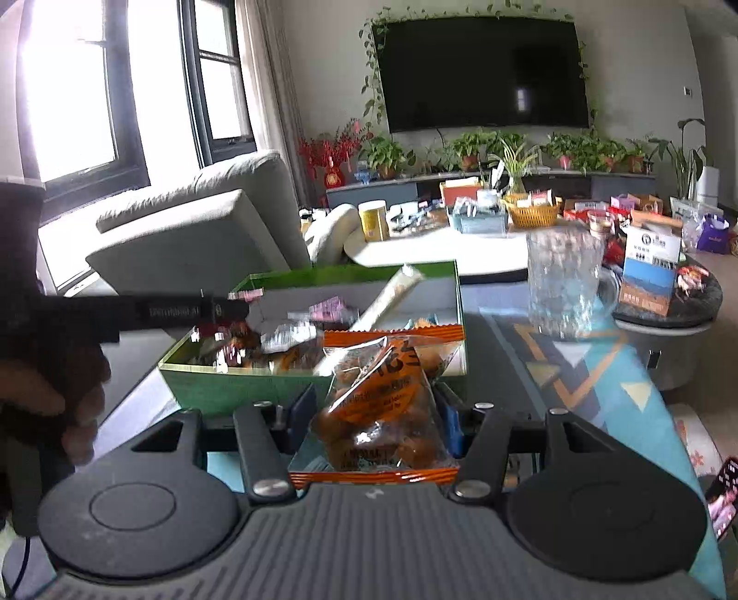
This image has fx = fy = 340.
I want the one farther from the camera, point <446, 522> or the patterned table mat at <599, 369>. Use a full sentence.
Comparing how far point <446, 522> and the patterned table mat at <599, 369> are from the camera, the farther is the patterned table mat at <599, 369>.
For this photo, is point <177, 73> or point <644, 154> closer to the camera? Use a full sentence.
Point <177, 73> and point <644, 154> differ in depth, and the closer of them is point <177, 73>.
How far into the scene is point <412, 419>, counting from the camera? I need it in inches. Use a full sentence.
Point <412, 419> has a depth from the camera of 4.4 in.
